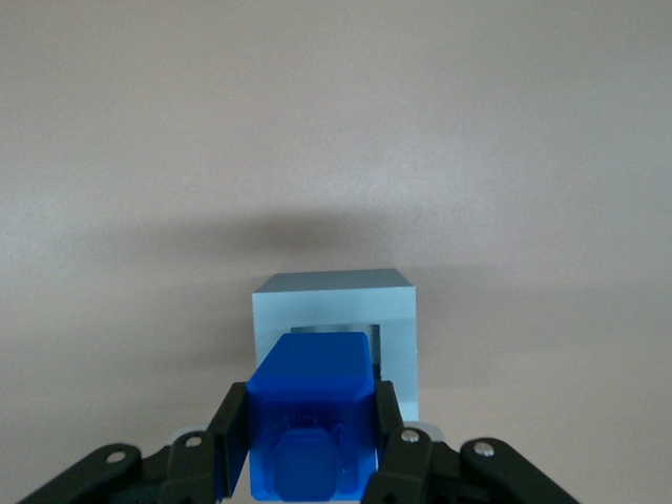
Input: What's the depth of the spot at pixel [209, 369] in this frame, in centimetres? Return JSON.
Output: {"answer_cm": 30.7}
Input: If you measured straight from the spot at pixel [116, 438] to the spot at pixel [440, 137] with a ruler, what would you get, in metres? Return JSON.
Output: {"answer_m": 0.336}
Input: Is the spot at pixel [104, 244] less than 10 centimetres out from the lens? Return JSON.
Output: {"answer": false}
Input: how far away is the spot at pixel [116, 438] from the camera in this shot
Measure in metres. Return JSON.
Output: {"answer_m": 0.312}
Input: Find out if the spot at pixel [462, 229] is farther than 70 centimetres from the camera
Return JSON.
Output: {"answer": false}
